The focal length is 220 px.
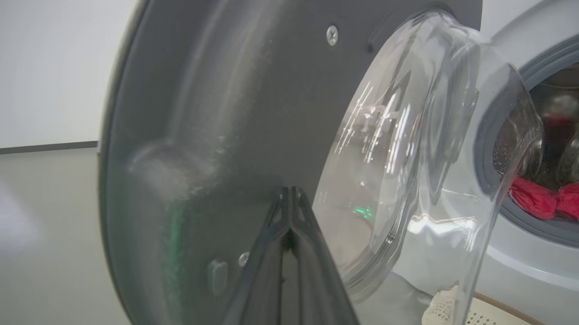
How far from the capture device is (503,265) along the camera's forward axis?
0.40 metres

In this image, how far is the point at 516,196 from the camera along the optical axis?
41.6cm

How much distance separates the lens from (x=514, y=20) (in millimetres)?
278

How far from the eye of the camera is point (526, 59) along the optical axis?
0.966ft

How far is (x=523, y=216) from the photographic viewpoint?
0.38 metres

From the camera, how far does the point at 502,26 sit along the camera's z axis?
0.29 metres

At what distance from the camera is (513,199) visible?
0.40 meters

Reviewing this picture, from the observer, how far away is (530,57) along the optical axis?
0.953 ft

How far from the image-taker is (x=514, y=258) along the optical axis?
1.312ft

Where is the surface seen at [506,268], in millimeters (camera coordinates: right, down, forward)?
(417, 211, 401)
